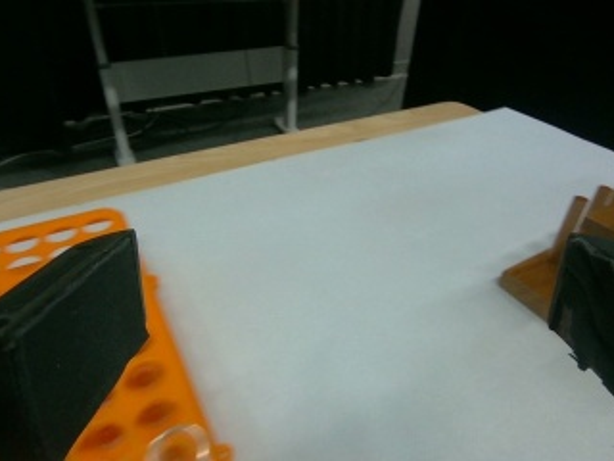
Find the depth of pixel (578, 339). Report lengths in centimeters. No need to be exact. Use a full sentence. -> Looking through the camera, pixel (578, 339) is about 8 cm away.
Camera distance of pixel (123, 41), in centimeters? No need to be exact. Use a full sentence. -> Pixel (123, 41) is at a depth of 171 cm.
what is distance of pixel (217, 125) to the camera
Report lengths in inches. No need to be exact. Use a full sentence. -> Pixel (217, 125) has a depth from the camera of 81 in.
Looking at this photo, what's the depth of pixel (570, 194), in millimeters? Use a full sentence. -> The distance from the camera to pixel (570, 194) is 438 mm.
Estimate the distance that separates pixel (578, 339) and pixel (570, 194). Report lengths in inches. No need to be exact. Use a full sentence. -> Pixel (578, 339) and pixel (570, 194) sit about 17 in from each other.
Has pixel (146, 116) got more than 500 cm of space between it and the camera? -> No.
